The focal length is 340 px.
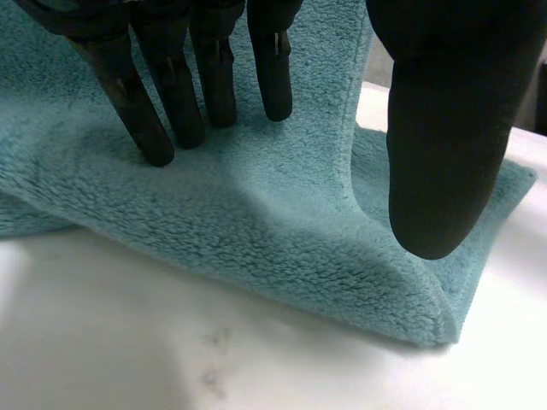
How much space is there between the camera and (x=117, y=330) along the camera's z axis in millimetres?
113

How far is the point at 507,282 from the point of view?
0.156 meters

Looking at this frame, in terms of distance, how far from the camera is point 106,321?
0.114 m
